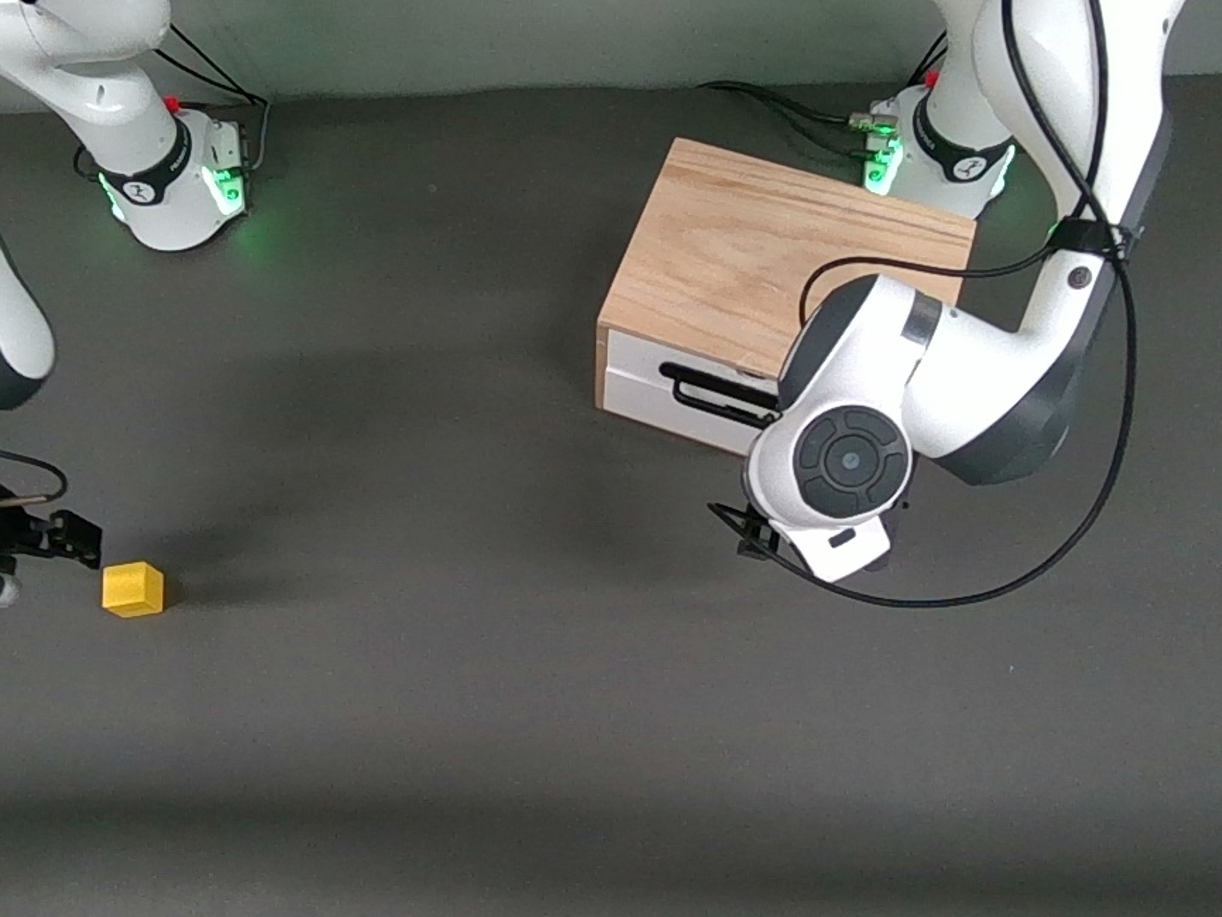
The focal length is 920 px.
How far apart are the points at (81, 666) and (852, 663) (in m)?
0.881
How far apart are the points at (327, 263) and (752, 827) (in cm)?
88.6
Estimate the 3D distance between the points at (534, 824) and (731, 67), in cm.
106.3
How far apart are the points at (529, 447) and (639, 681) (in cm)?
31.7
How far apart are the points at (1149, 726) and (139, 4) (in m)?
1.303
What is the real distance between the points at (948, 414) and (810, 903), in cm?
59.1
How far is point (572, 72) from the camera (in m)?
1.325
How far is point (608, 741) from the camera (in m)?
1.016
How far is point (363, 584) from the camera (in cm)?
109.2
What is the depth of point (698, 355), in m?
0.954
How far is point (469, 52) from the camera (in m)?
1.294
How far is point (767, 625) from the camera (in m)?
1.052
